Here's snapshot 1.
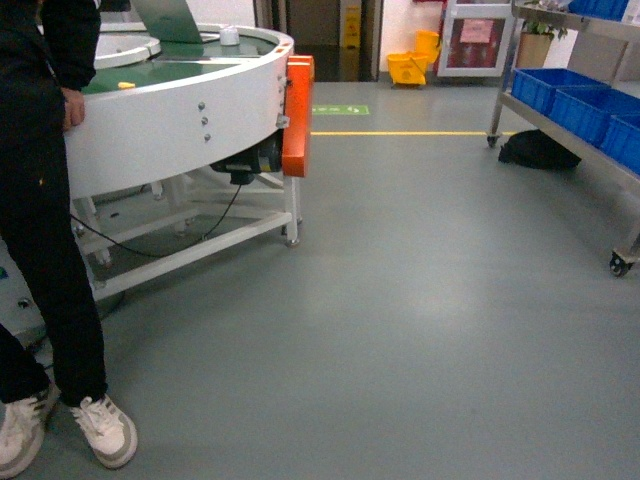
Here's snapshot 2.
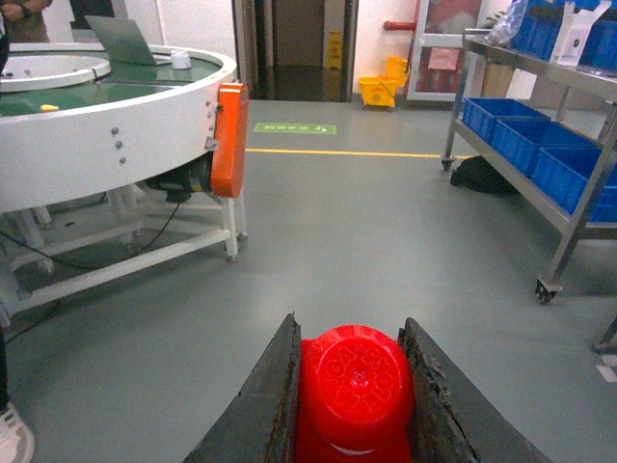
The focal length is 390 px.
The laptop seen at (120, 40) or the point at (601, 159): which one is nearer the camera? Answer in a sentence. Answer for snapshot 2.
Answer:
The laptop seen at (120, 40) and the point at (601, 159) differ in depth, and the closer of them is the point at (601, 159).
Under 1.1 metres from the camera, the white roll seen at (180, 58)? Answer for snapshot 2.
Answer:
No.
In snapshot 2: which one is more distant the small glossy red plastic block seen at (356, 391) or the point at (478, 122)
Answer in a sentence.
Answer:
Out of the small glossy red plastic block seen at (356, 391) and the point at (478, 122), the one further from the camera is the point at (478, 122).
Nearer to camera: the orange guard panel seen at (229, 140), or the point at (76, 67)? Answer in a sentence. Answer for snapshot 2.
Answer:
Comparing how far the orange guard panel seen at (229, 140) and the point at (76, 67) are from the camera, the nearer is the orange guard panel seen at (229, 140).
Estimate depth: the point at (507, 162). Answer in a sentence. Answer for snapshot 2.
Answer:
The distance between the camera and the point at (507, 162) comes out to 2.04 metres.
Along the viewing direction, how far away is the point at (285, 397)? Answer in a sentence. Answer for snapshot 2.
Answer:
Along the camera's viewing axis, the point at (285, 397) is 0.07 metres out.
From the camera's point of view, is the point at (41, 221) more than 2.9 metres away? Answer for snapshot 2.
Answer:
No.
